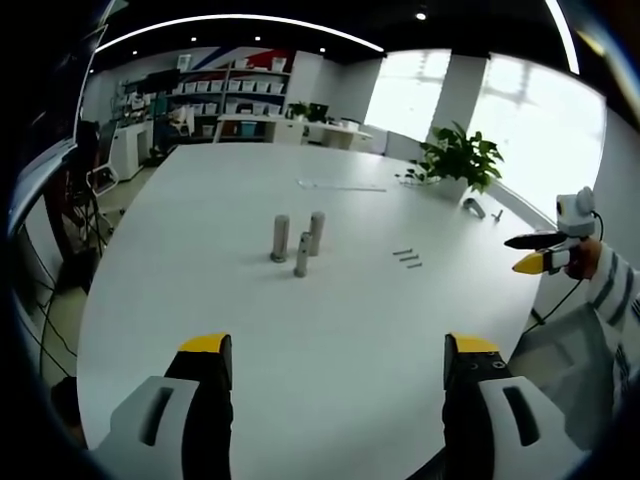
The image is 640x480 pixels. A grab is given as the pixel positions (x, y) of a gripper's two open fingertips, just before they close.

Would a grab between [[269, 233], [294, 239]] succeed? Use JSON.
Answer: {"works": true}

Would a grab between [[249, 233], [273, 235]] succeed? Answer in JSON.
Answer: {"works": false, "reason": "finger_hits_object"}

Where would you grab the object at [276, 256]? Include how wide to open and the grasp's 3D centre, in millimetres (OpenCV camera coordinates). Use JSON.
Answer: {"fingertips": [[265, 236], [294, 239]], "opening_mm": 40, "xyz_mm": [-72, -9, 279]}

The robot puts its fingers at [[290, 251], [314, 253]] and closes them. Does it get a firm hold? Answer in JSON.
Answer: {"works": true}

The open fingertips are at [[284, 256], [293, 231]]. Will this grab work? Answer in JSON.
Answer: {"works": false, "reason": "slips"}

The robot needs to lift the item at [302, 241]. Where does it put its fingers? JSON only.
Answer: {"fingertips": [[291, 253], [314, 255]]}

